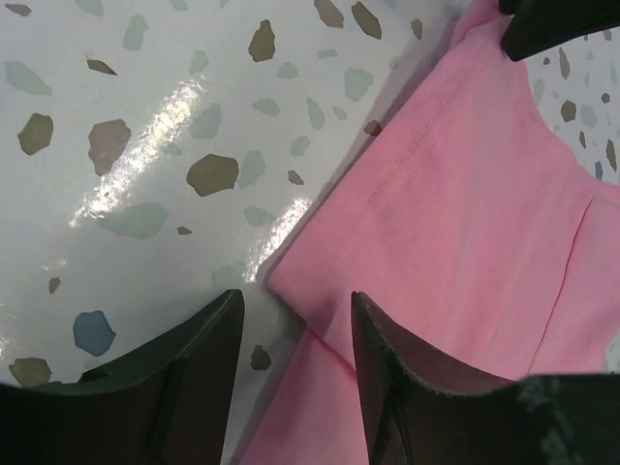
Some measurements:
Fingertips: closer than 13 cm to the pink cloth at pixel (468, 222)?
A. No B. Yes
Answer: B
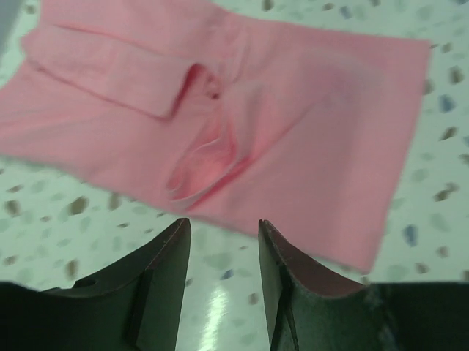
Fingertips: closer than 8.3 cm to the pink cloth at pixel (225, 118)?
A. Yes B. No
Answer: B
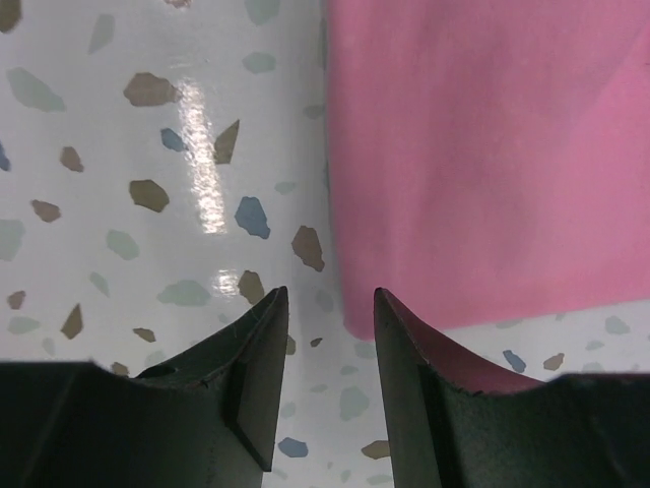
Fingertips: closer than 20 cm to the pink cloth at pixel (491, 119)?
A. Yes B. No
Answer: A
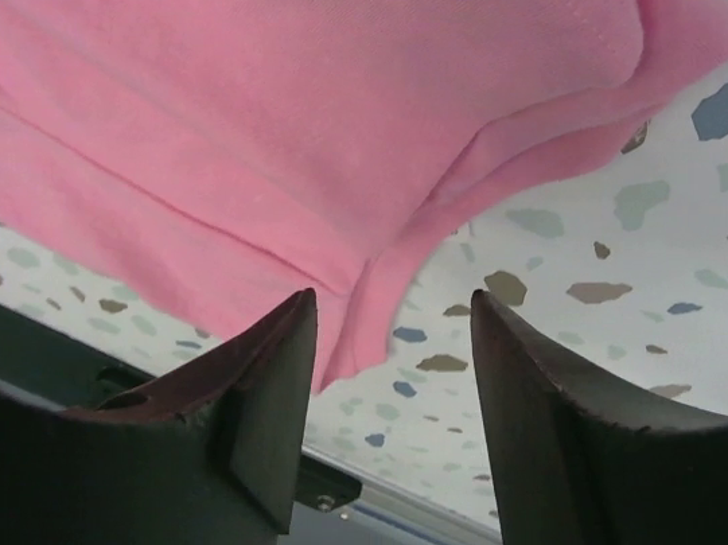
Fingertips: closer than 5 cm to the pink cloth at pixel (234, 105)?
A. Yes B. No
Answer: B
